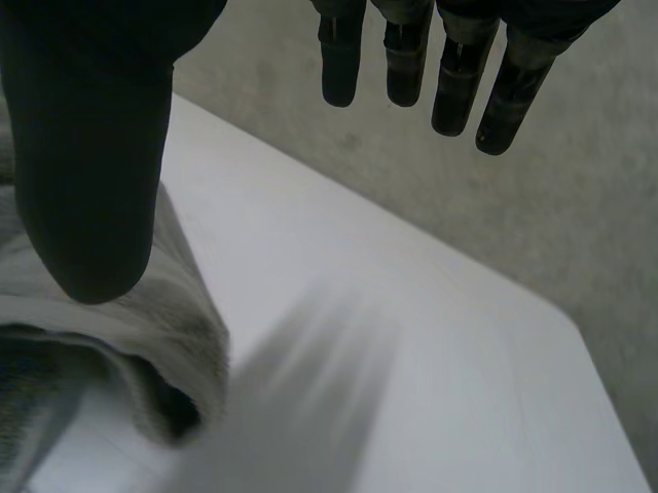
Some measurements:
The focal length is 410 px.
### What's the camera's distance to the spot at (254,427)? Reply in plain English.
Relative to the camera, the spot at (254,427) sits at a depth of 9.6 inches.

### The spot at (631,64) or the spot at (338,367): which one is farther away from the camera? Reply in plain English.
Given the spot at (631,64) and the spot at (338,367), the farther one from the lens is the spot at (631,64).

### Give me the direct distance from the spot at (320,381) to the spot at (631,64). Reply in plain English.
Between the spot at (320,381) and the spot at (631,64), the distance is 22.0 inches.

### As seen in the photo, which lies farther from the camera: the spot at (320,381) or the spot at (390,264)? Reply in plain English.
Looking at the spot at (320,381) and the spot at (390,264), the one further back is the spot at (390,264).

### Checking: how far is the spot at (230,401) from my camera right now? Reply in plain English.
The spot at (230,401) lies at roughly 9.9 inches from the camera.

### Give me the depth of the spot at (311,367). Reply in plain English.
From the viewpoint of this photo, the spot at (311,367) is 12.0 inches away.

